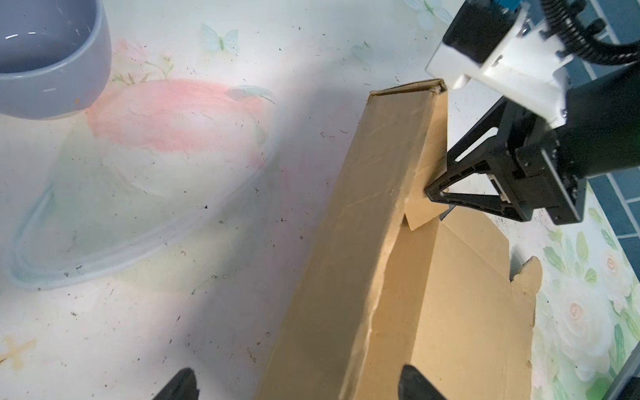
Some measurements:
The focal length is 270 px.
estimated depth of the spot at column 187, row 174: 25 cm.
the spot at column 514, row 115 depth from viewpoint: 22 cm.
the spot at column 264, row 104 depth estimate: 31 cm.
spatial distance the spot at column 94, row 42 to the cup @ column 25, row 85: 5 cm.
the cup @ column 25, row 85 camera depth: 15 cm.
